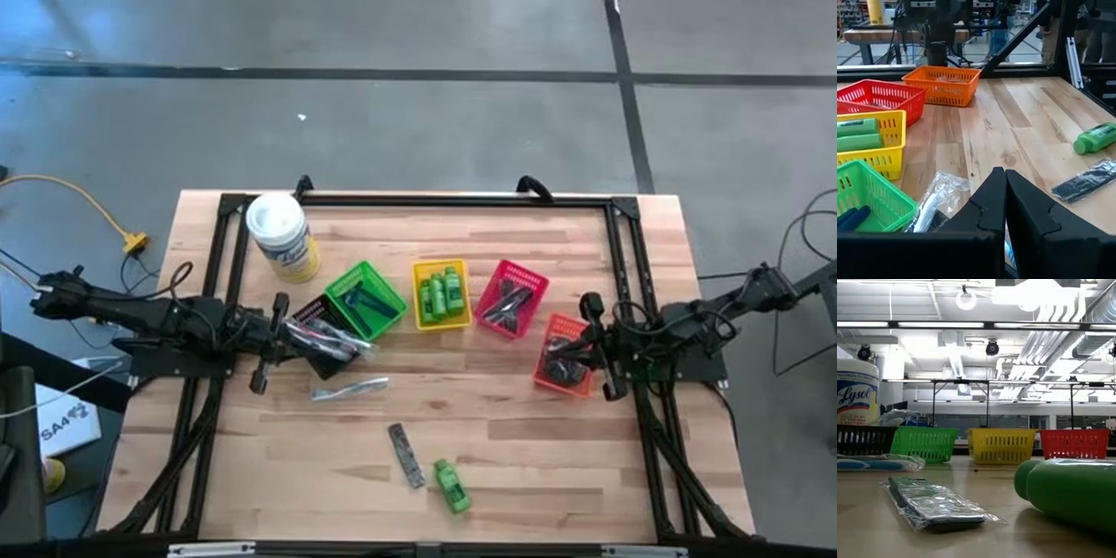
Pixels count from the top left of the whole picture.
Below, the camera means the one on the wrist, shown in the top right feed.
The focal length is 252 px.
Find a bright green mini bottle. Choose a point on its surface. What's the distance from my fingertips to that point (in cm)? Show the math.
Where the fingertips would meet: at (1004, 186), depth ~ 11.0 cm
Bright green mini bottle: at (1098, 137), depth ~ 44.9 cm
Forward = object depth - fingertip depth = 44.9 - 11.0 = 33.9 cm
Right of the fingertips ~ 20.0 cm
Down from the fingertips ~ -2.8 cm
Distance = sqrt(forward**2 + right**2 + down**2) = sqrt(33.9**2 + 20.0**2 + (-2.8)**2) = 39.5 cm
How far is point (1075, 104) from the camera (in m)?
0.662
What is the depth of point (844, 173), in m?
0.305
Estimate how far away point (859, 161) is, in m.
0.309
